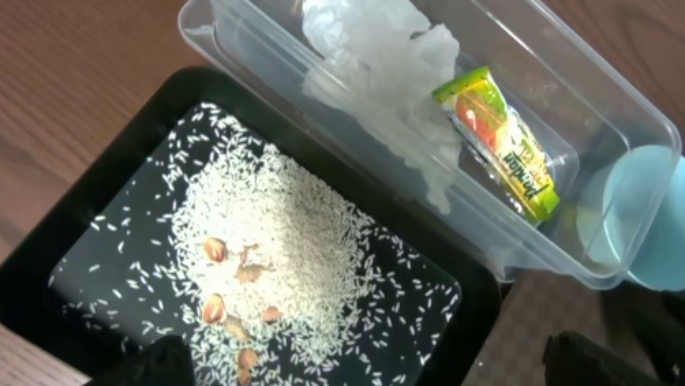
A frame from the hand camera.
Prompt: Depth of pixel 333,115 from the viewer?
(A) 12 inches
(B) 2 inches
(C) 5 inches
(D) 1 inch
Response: (A)

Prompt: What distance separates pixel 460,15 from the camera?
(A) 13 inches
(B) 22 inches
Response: (A)

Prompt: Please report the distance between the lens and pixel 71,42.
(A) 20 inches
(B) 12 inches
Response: (B)

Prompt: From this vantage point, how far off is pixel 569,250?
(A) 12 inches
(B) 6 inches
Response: (A)

